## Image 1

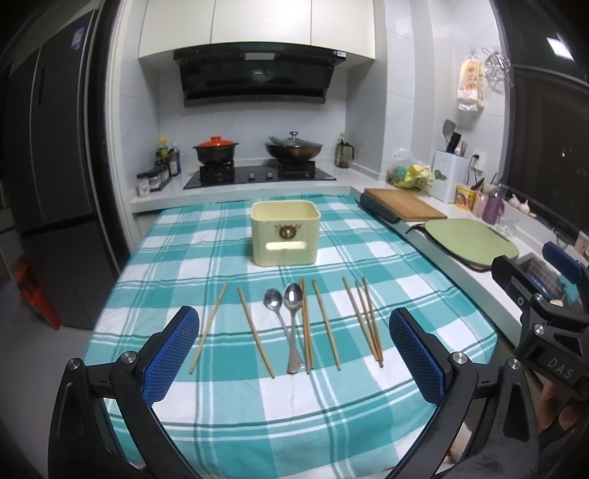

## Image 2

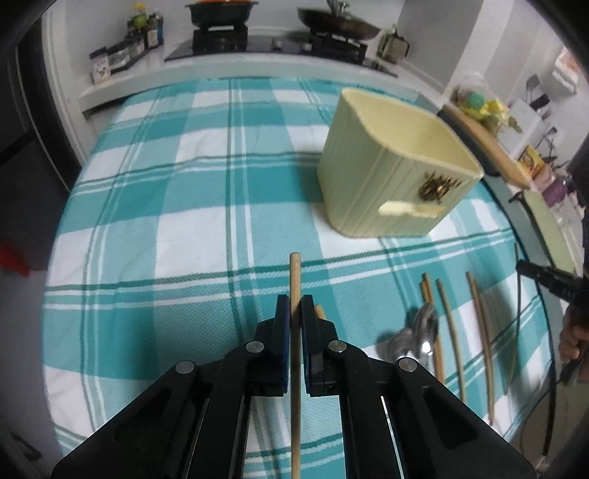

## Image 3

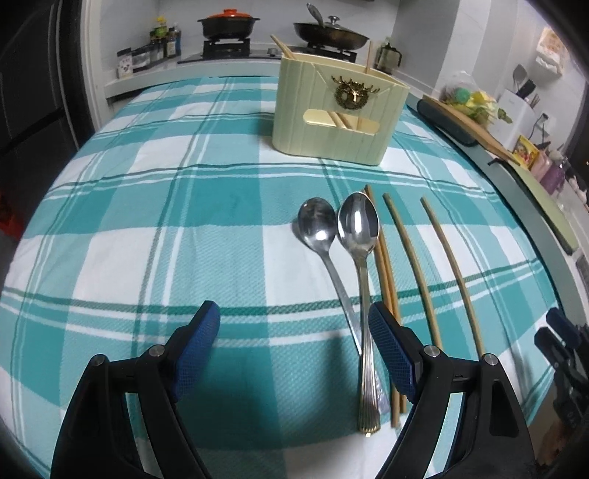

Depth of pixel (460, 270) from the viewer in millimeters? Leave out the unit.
196
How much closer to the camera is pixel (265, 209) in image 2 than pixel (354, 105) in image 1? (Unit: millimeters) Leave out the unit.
979
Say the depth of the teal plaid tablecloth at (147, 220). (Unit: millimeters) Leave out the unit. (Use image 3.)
182
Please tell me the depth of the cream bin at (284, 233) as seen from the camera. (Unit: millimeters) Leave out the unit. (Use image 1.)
508
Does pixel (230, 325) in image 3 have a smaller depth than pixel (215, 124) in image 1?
yes
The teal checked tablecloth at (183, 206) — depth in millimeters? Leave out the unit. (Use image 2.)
236
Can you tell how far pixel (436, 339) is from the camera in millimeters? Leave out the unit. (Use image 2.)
190
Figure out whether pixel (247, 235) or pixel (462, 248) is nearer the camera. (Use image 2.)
pixel (247, 235)
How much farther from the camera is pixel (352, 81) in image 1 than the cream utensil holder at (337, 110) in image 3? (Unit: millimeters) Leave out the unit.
950
